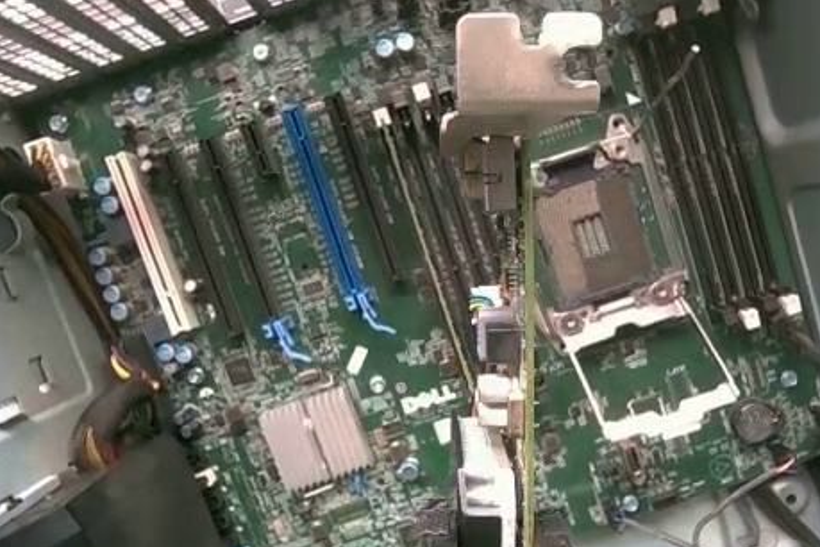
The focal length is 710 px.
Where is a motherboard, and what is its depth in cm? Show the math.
Location: (308, 270)
Opposite edges: (140, 339), (765, 174)
Span in the image = √((765 − 140)² + (339 − 174)²) = 646 px
Actual span ≈ 31.3 cm
Depth = focal length × actual span / span in the image = 710 × 31.3 / 646 = 34.4 cm
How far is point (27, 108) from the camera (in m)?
0.325
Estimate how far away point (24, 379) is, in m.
0.270
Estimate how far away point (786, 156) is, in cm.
32.5
